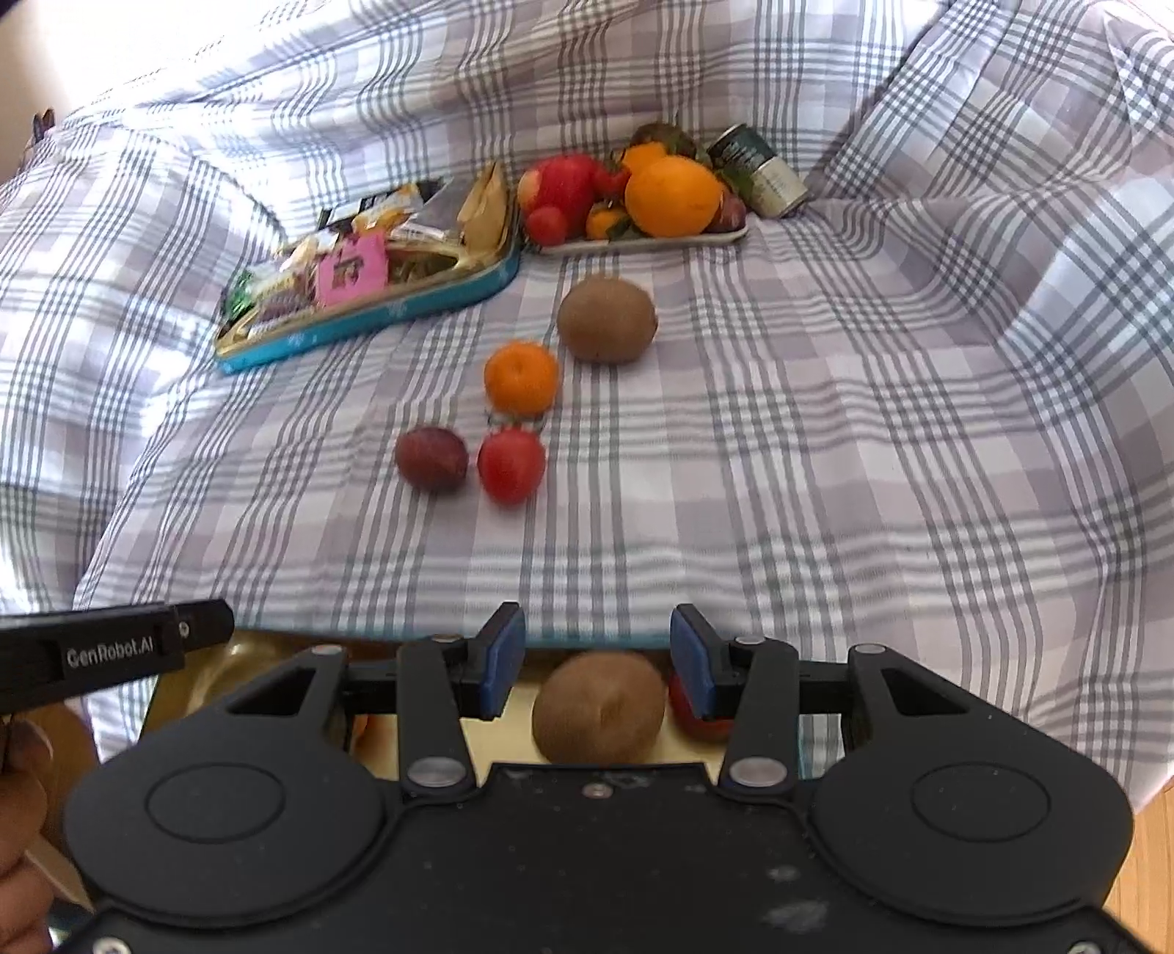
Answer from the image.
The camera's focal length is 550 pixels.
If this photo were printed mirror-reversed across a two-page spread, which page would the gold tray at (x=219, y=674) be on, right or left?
right
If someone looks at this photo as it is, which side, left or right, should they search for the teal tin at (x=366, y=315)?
left
